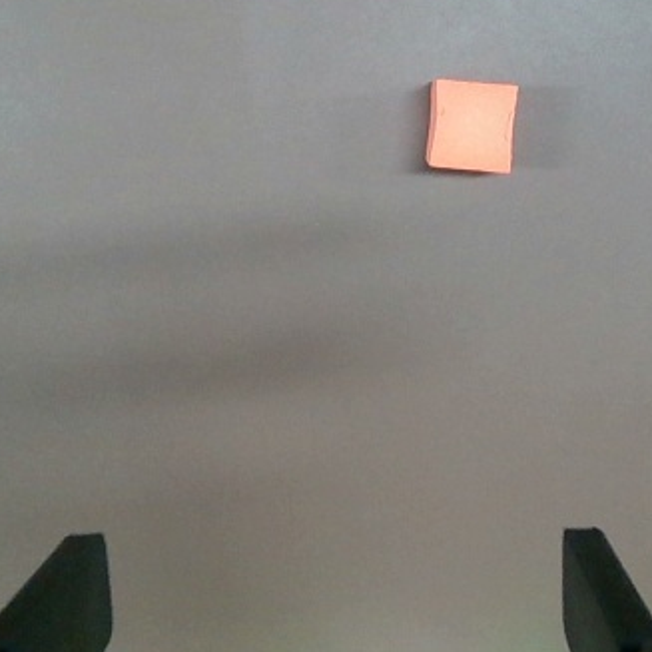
Prompt: Can I get the width of the orange block at (473, 112)?
Options: 12.3 cm | 5.9 cm | 25.6 cm
Response: 5.9 cm

